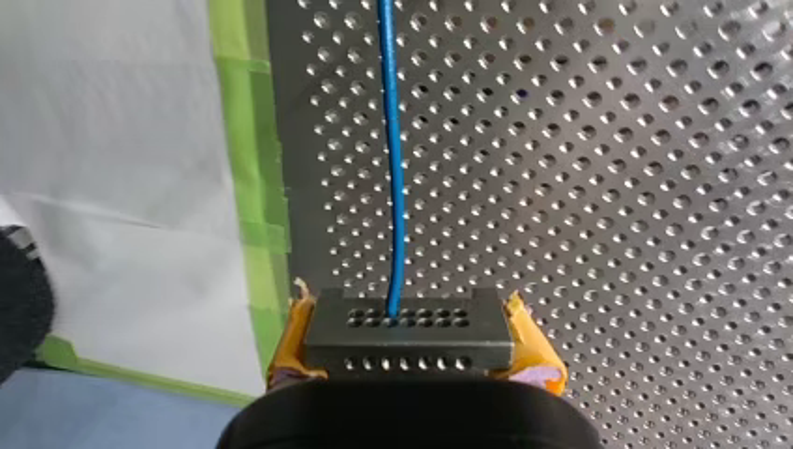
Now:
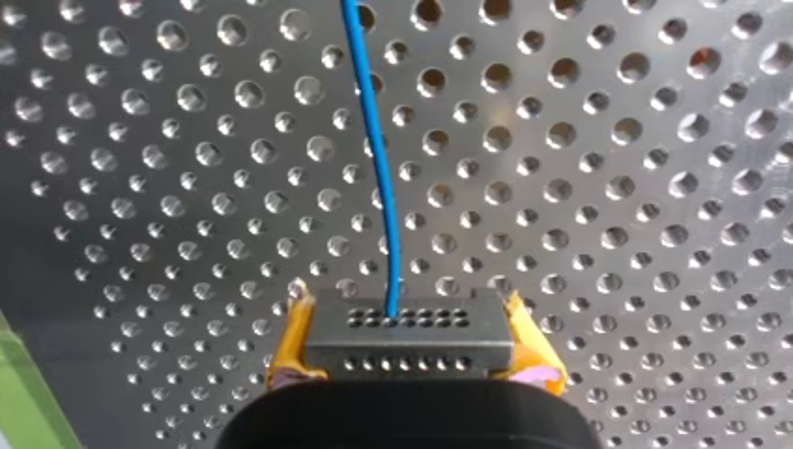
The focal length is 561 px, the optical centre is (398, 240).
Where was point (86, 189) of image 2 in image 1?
[357, 255]
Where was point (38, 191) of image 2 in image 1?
[332, 251]
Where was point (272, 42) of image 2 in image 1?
[466, 213]
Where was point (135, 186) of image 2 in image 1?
[381, 257]
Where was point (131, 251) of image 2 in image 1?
[369, 285]
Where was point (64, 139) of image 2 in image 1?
[354, 233]
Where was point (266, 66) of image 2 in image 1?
[460, 221]
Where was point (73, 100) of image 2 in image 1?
[365, 218]
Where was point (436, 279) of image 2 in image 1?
hidden
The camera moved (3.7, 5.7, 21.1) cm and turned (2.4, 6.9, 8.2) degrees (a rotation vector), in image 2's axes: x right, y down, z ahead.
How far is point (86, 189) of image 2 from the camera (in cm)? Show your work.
Same point in image 1: (357, 255)
Lens distortion: small
Corrected for the turn = (357, 255) rotated by (-2.4, -6.9, -8.2) degrees = (293, 290)
Shift in x = 293 - 86 = 207 px
Pixels from centre = 293 - 398 = -105 px
Depth = (focal length · move right - pixels from centre · move ahead) / shift = (561 · 3.7 - (-105) · 21.1) / 207 = (2075.7 - (-2215.5)) / 207 = 4291.2 / 207 = 20.7 cm
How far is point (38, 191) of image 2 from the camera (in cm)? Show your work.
Same point in image 1: (332, 251)
Lens distortion: small
Corrected for the turn = (332, 251) rotated by (-2.4, -6.9, -8.2) degrees = (266, 289)
Shift in x = 266 - 38 = 228 px
Pixels from centre = 266 - 398 = -132 px
Depth = (focal length · move right - pixels from centre · move ahead) / shift = (561 · 3.7 - (-132) · 21.1) / 228 = (2075.7 - (-2785.2)) / 228 = 4860.9 / 228 = 21.3 cm
